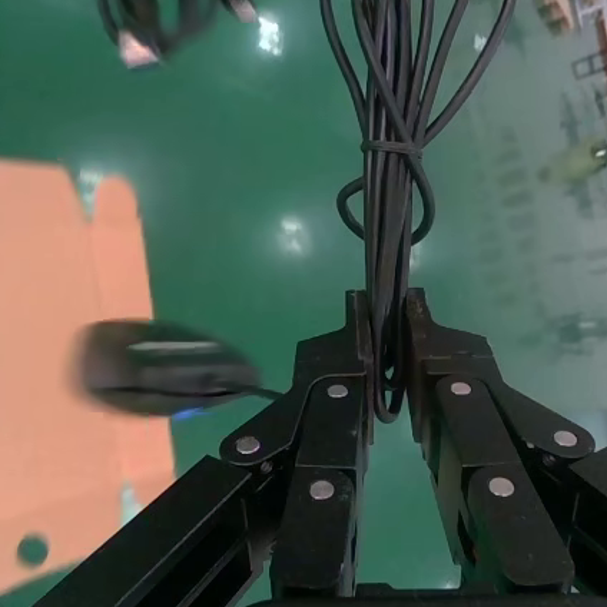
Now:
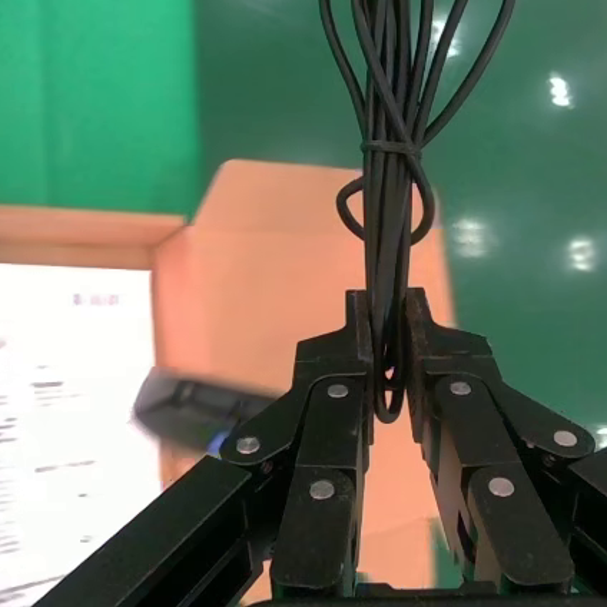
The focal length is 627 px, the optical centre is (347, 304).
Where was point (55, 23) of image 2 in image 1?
out of view
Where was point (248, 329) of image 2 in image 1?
out of view
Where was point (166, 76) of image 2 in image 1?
out of view
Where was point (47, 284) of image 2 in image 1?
out of view
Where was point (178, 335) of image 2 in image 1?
out of view
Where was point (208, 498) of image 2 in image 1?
on the gripper
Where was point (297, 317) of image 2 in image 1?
out of view
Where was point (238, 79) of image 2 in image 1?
out of view
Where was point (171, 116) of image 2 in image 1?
out of view
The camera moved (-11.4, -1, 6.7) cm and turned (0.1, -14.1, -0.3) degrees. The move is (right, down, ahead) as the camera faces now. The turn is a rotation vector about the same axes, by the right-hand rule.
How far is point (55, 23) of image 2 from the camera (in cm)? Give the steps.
In image 1: out of view, so can't triangulate
Depth by eye ≈ 43.0 cm
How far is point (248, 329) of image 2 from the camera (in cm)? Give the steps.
In image 1: out of view, so can't triangulate
Depth by eye ≈ 39.4 cm
